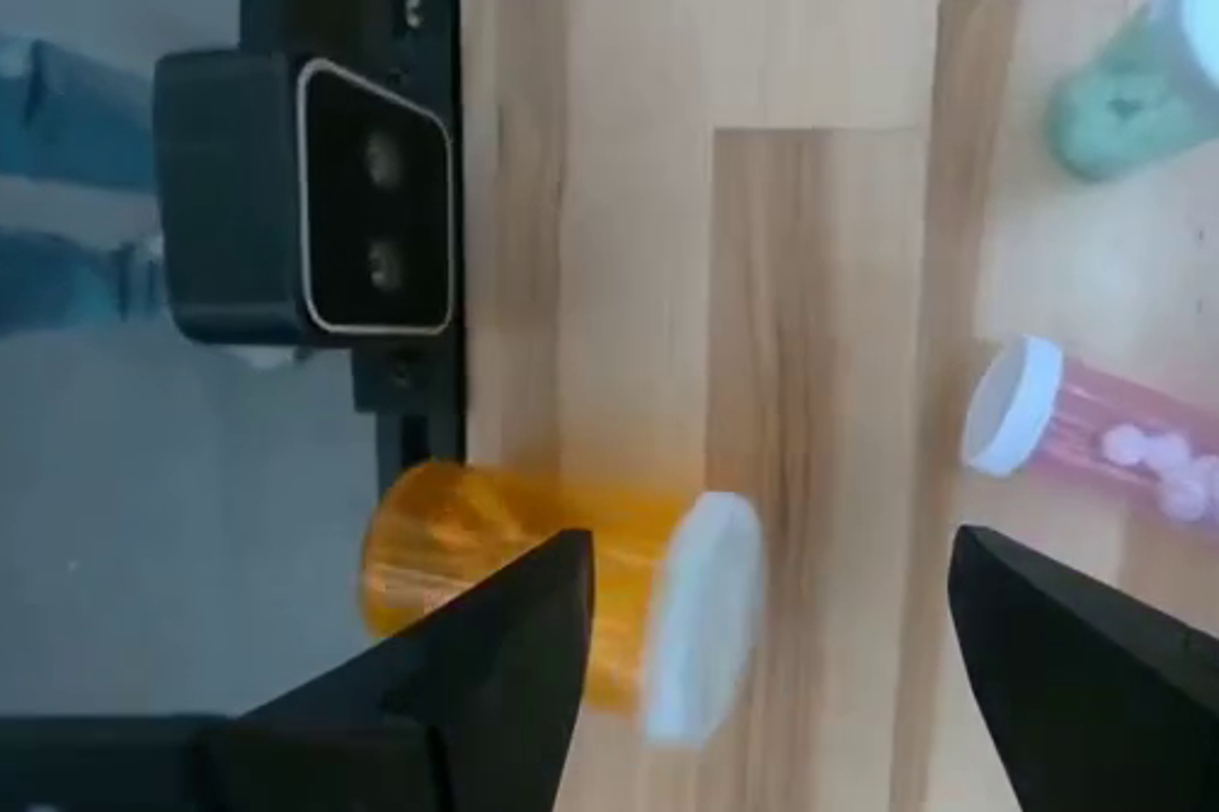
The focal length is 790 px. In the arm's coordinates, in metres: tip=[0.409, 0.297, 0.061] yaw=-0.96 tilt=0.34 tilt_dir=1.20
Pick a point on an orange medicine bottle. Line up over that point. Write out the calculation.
Orange medicine bottle: at (456, 534)
Where the gripper would land: (808, 494)
Error right in the image ≈ -0.067 m
Error up in the image ≈ -0.005 m
Image right, in the arm's axes = (cos(yaw), sin(yaw)) = (cos(-0.96), sin(-0.96)) = (0.574, -0.819)
Image up, in the arm's axes = (-sin(yaw), cos(yaw)) = (0.819, 0.574)
Move = error right × image right + error up × image up = -0.067 × (0.574, -0.819) + (-0.005) × (0.819, 0.574) = (-0.043, 0.052) m
New position = tip + move = (0.409, 0.297) + (-0.043, 0.052) = (0.366, 0.349) m
Length of the move = √((-0.043)² + 0.052²) = 0.067 m
Lined up before moving (within 0.02 m)? 0.067 ≥ 0.02, so no
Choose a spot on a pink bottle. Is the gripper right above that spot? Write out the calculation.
Pink bottle: at (1181, 469)
Where the gripper would land: (808, 494)
Error right in the image ≈ 0.072 m
Error up in the image ≈ 0.008 m
Image right, in the arm's axes = (cos(yaw), sin(yaw)) = (cos(-0.96), sin(-0.96)) = (0.574, -0.819)
Image up, in the arm's axes = (-sin(yaw), cos(yaw)) = (0.819, 0.574)
Move = error right × image right + error up × image up = 0.072 × (0.574, -0.819) + 0.008 × (0.819, 0.574) = (0.048, -0.054) m
New position = tip + move = (0.409, 0.297) + (0.048, -0.054) = (0.457, 0.243) m
Length of the move = √(0.048² + (-0.054)²) = 0.072 m
Lined up (within 0.02 m)? 0.072 ≥ 0.02, so no
